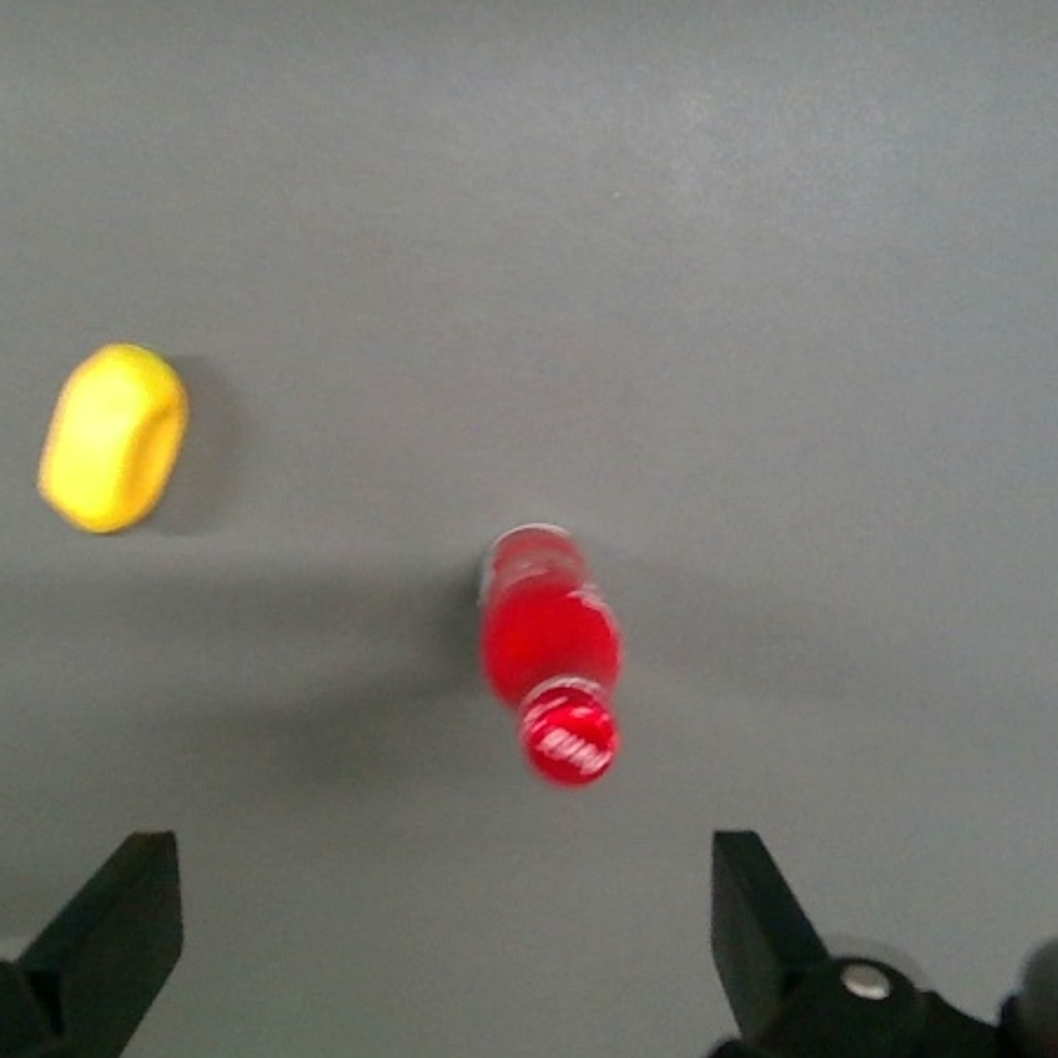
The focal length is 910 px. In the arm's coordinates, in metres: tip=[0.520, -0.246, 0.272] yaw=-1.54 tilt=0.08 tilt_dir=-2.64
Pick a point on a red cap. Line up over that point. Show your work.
Red cap: pixel (566, 719)
Spot straight below the gripper: (450, 537)
Offset right in the image ≈ 0.033 m
Offset up in the image ≈ -0.015 m
Image right, in the arm's axes = (cos(yaw), sin(yaw)) = (cos(-1.54), sin(-1.54)) = (0.031, -1.000)
Image up, in the arm's axes = (-sin(yaw), cos(yaw)) = (1.000, 0.031)
Move = offset right * image right + offset up * image up = 0.033 * (0.031, -1.000) + (-0.015) * (1.000, 0.031) = (-0.014, -0.033) m
Target = tip + move = (0.520, -0.246) + (-0.014, -0.033) = (0.506, -0.279) m
Distance to move = sqrt((-0.014)^2 + (-0.033)^2) = 0.036 m
Lined up to begin with (within 0.02 m)? 0.036 >= 0.02, so no
